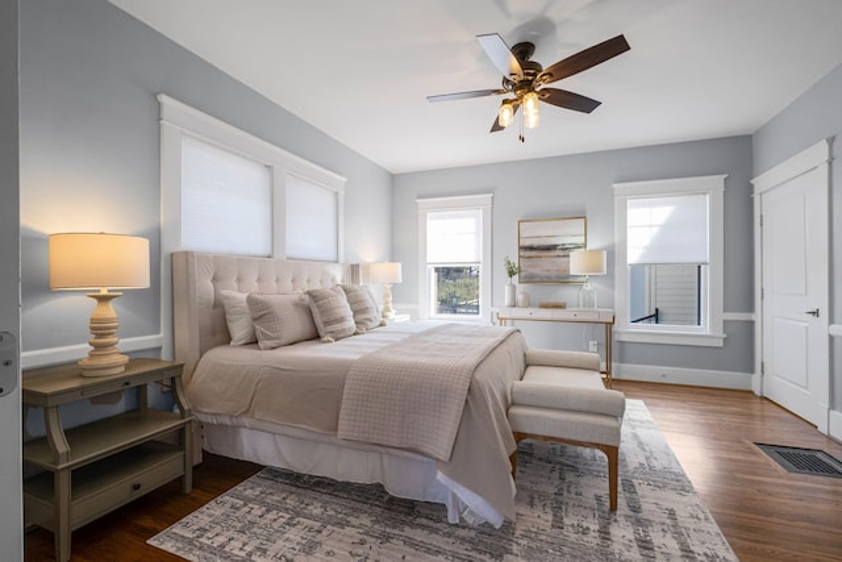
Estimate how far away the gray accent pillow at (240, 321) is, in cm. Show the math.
Edge pixels: (231, 290), (241, 345)
True size ≈ 39.4 cm
Size in pixels = √((241 − 231)² + (345 − 290)²) = 56 px
Focal length ≈ 390 px
Distance from the camera = focal length × true size / size in pixels = 390 × 39.4 / 56 = 274.4 cm
